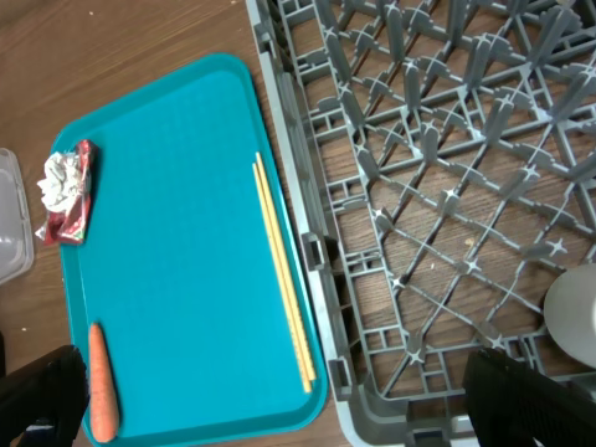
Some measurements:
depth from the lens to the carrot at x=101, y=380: 45.8 cm
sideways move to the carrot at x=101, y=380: left 20.2 cm
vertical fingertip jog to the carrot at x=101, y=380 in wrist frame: down 28.5 cm
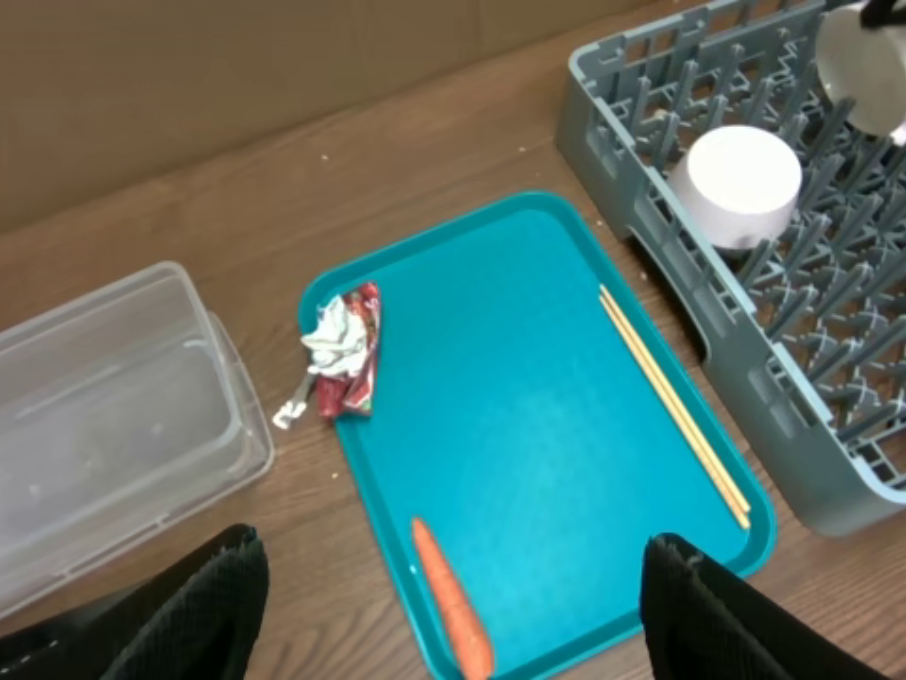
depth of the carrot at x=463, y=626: 45.8 cm
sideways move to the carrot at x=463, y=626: right 0.6 cm
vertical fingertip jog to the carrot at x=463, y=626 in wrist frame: down 32.0 cm
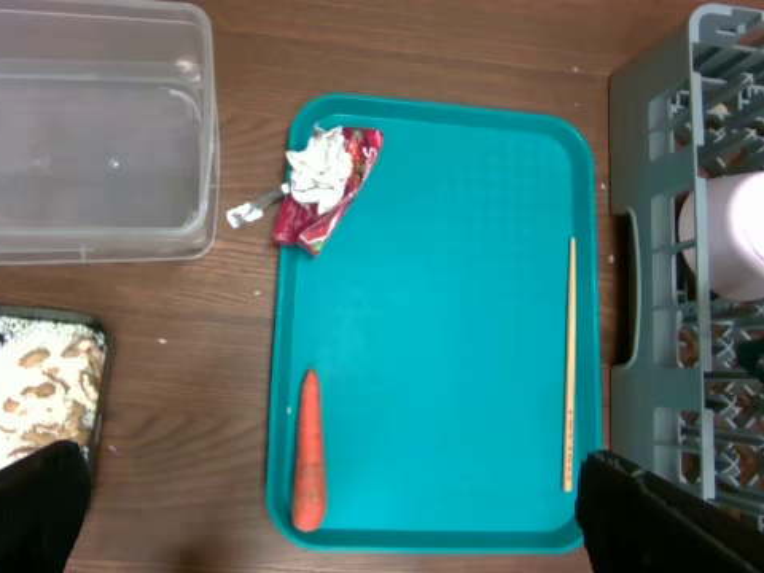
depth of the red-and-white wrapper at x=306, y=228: 45.9 cm
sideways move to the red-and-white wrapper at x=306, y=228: left 2.5 cm
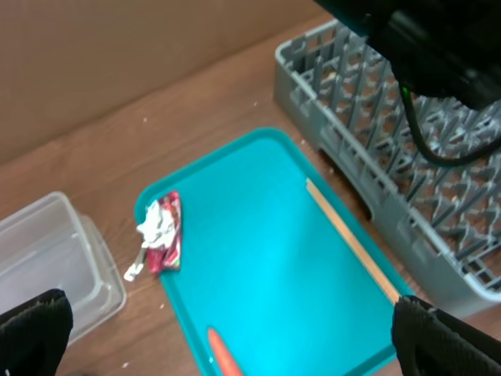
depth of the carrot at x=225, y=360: 45.2 cm
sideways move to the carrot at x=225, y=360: left 0.9 cm
